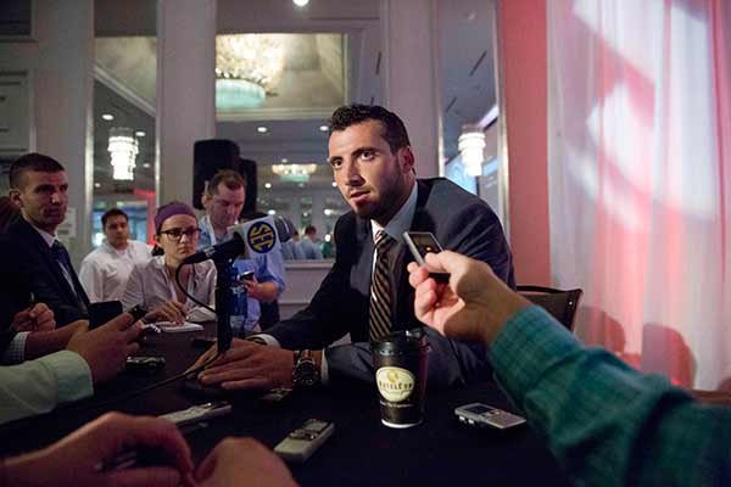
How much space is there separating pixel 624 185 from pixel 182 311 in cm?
236

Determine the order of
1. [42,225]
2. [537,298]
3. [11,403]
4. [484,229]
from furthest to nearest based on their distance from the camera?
[42,225], [537,298], [484,229], [11,403]

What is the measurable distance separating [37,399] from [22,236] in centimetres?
173

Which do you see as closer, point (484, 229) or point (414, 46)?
point (484, 229)

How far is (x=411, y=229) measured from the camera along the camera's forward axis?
5.37 feet

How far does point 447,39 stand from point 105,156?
3.01 meters

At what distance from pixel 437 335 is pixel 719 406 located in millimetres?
719

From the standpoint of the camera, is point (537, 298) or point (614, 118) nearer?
point (537, 298)

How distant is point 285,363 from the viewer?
43.5 inches

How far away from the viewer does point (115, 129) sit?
391cm

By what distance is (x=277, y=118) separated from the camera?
4.08m

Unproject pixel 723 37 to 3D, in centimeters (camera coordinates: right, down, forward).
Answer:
(159, -92, 211)

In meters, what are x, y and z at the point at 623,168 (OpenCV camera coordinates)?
(1.40, -0.41, 2.57)

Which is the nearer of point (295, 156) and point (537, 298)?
point (537, 298)

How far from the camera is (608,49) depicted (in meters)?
2.69

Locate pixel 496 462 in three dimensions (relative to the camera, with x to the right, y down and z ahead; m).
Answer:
(0.19, 0.32, 0.69)

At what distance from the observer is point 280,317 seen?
3.81m

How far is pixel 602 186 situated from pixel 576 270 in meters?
0.55

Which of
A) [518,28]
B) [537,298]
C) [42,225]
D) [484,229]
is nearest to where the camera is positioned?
[484,229]

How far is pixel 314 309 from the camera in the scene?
5.67ft

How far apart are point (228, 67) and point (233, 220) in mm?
1550

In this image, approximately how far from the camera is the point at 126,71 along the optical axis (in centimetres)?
391

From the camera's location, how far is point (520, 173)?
11.8 feet
